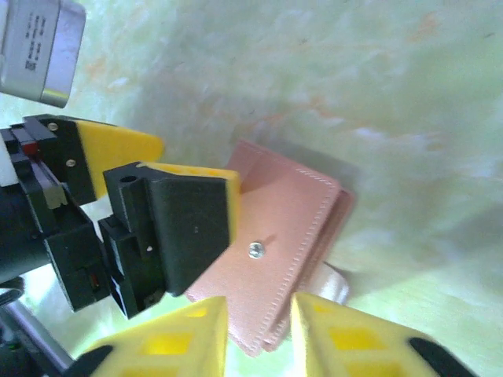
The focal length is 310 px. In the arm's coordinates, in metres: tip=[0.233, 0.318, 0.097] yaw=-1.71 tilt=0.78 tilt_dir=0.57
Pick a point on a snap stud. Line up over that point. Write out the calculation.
Snap stud: pixel (256, 250)
Where the gripper would land: (345, 272)
Offset right in the image ~ -0.044 m
Offset up in the image ~ 0.013 m
Image right, in the arm's axes = (cos(yaw), sin(yaw)) = (cos(-1.71), sin(-1.71)) = (-0.139, -0.990)
Image up, in the arm's axes = (-sin(yaw), cos(yaw)) = (0.990, -0.139)
Move = offset right * image right + offset up * image up = -0.044 * (-0.139, -0.990) + 0.013 * (0.990, -0.139) = (0.019, 0.042) m
New position = tip + move = (0.233, 0.318) + (0.019, 0.042) = (0.252, 0.360) m
Distance to move = sqrt(0.019**2 + 0.042**2) = 0.046 m
Lined up before the move (within 0.02 m)? 0.046 >= 0.02, so no
